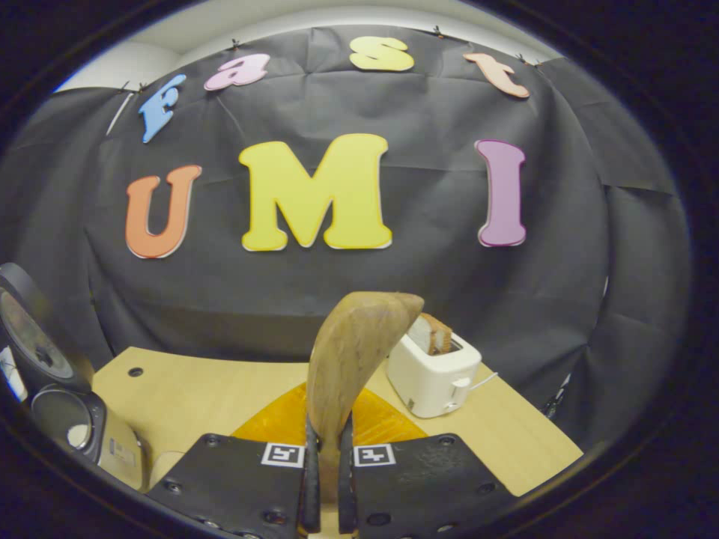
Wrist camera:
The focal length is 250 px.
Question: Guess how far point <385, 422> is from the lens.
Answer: The camera sees point <385, 422> at a depth of 8.7cm.

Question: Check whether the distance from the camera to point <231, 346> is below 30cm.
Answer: no

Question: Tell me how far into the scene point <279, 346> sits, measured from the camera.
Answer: The photo places point <279, 346> at a depth of 59.0cm.

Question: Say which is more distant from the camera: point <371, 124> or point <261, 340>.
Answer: Comparing point <261, 340> and point <371, 124>, the more distant object is point <261, 340>.

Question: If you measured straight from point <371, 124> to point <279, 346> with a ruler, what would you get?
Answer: A straight line from point <371, 124> to point <279, 346> would be 67.3cm long.

